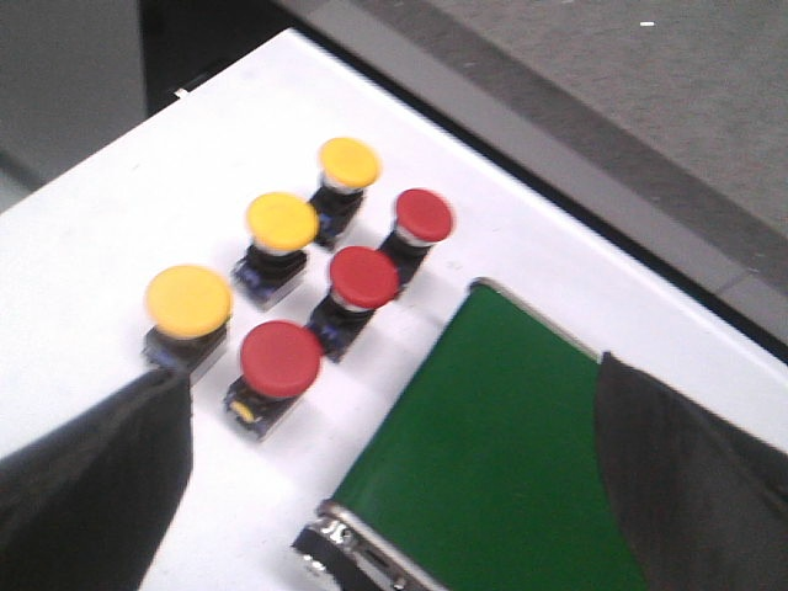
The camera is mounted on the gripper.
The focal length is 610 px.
Could you work out how the red button at pixel (280, 351) must move to reach the yellow button at pixel (187, 298), in terms of the camera's left/right, up/down and forward/back? Measure in cm. Left by 4.3 cm, then up by 2.5 cm, then back by 0.0 cm
Is the red button at pixel (280, 351) skinnier than 1.8 cm? Yes or no? No
